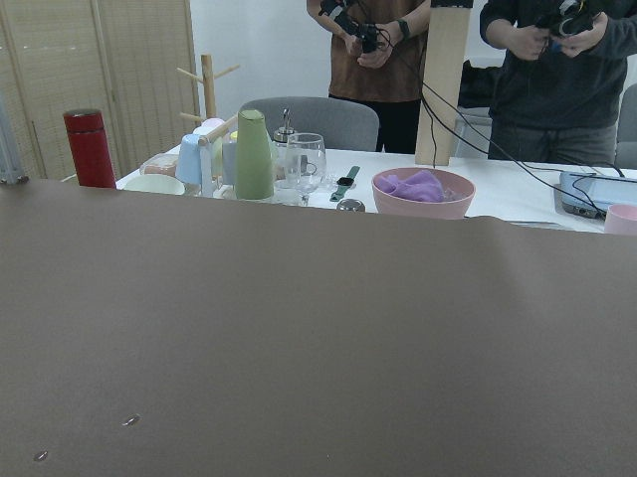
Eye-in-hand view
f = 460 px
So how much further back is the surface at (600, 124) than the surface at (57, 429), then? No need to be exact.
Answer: 105 cm behind.
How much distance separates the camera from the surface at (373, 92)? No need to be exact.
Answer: Around 156 cm.
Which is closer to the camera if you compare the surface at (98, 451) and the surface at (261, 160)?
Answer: The nearer one is the surface at (98, 451).
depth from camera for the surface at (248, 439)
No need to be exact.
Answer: Looks like 36 cm.
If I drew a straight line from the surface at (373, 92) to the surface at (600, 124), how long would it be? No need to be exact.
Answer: It comes to 71 cm.
